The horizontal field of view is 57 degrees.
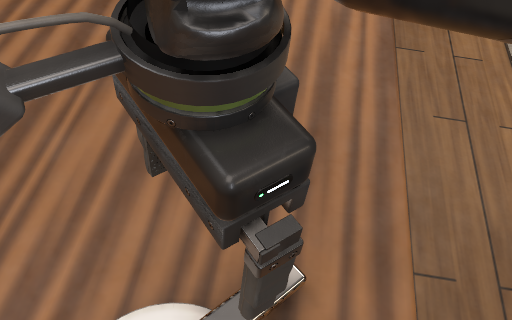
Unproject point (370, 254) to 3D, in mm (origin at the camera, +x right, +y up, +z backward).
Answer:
(145, -120, -597)

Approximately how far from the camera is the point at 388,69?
828 millimetres

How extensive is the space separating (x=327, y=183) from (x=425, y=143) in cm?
121.7

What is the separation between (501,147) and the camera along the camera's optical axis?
177.1 cm

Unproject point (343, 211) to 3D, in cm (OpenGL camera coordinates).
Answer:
(11.8, -6.9, -63.4)

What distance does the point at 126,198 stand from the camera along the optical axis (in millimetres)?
620

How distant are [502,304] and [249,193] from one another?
1.454 m

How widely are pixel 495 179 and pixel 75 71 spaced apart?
1.764 m

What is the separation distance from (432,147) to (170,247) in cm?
139.6

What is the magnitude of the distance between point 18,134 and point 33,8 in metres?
0.308

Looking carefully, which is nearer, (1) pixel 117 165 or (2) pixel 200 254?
(2) pixel 200 254

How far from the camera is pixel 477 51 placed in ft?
7.000

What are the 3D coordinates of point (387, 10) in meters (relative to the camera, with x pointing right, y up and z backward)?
(0.046, 0.053, -0.166)

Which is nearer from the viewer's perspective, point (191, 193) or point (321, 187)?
point (191, 193)

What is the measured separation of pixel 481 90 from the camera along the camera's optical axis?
1.967m

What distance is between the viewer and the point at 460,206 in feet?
5.200

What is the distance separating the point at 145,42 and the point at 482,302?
4.823ft

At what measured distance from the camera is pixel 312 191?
650 millimetres

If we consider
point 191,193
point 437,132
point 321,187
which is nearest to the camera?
point 191,193

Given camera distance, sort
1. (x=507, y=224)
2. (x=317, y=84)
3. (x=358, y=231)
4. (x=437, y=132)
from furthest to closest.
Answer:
(x=437, y=132), (x=507, y=224), (x=317, y=84), (x=358, y=231)

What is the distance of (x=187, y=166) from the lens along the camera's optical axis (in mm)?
196

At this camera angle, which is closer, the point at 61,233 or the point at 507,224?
the point at 61,233

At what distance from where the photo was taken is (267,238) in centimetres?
20.2
